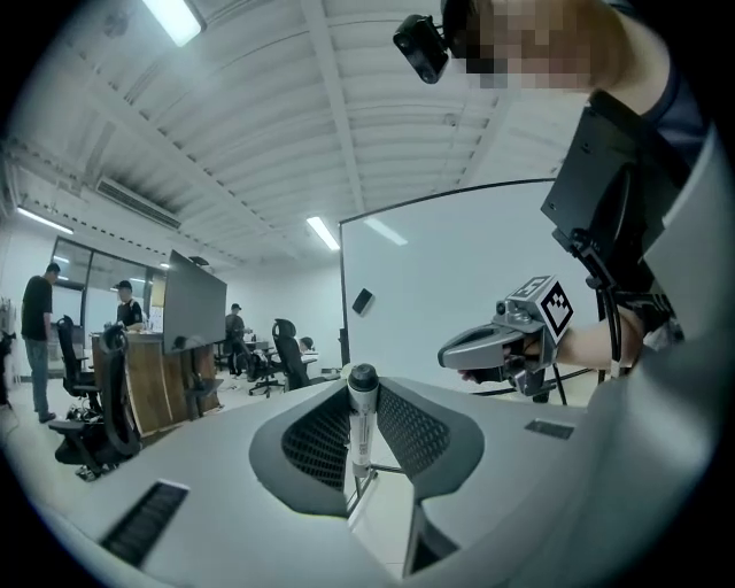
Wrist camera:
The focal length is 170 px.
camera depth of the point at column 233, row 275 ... 4.04 m.
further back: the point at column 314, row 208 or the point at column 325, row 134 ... The point at column 314, row 208.
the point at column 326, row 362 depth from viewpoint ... 3.55 m.
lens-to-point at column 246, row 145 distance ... 1.24 m.
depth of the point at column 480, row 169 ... 1.64 m.
